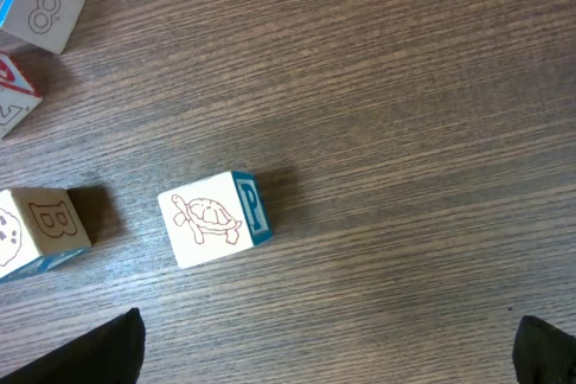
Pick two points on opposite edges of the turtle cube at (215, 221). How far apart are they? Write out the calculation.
Real size: about 2.9 cm
Edge pixels: (202, 179), (227, 255)
Apparent size = sqrt((227 - 202)^2 + (255 - 179)^2) = 80 px
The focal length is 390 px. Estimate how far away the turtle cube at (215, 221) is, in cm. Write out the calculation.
Distance from the camera = focal length * real size / apparent size = 390 * 2.9 / 80 = 14.1 cm
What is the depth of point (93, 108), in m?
0.178
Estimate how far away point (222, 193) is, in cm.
14.1
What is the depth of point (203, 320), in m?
0.174
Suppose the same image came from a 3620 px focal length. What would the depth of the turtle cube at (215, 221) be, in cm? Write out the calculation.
Distance from the camera = focal length * real size / apparent size = 3620 * 2.9 / 80 = 131.2 cm
